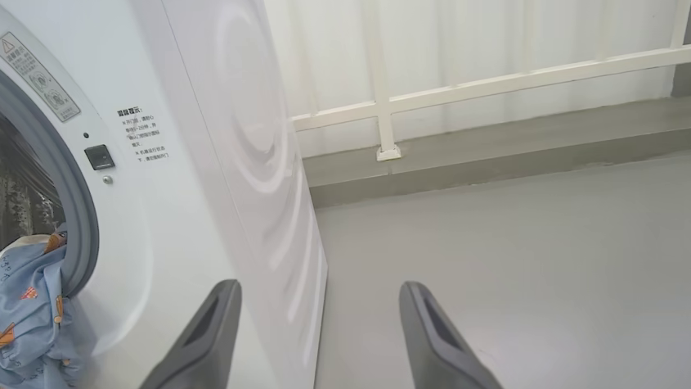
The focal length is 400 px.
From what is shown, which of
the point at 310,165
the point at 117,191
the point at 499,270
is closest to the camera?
the point at 117,191

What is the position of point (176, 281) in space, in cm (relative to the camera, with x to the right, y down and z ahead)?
(-17.7, 8.9, 40.0)

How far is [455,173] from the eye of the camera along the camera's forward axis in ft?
3.90

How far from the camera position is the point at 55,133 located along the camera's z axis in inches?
14.37

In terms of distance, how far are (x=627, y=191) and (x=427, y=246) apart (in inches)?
19.27

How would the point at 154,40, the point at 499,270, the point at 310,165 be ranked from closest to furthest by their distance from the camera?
the point at 154,40 < the point at 499,270 < the point at 310,165

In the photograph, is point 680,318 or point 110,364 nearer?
point 110,364

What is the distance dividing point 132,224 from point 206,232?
8.5 cm

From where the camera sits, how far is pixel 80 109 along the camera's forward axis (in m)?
0.35

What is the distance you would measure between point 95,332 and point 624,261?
2.935 ft

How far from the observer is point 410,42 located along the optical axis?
1212 millimetres

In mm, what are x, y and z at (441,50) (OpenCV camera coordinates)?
(260, -390, 1221)

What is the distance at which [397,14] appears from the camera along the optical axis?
118.3 cm

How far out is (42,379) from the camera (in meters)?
0.42

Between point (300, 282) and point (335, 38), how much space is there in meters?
0.80

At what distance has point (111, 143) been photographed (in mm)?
361

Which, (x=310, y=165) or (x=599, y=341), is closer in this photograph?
(x=599, y=341)

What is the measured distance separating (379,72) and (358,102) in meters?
0.10

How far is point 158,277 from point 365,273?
56.2 centimetres

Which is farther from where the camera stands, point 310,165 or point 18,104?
point 310,165

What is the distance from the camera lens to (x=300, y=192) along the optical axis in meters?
0.75

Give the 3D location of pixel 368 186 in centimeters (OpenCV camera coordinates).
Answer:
(6.5, -2.0, 121.0)

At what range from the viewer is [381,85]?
1.23 meters
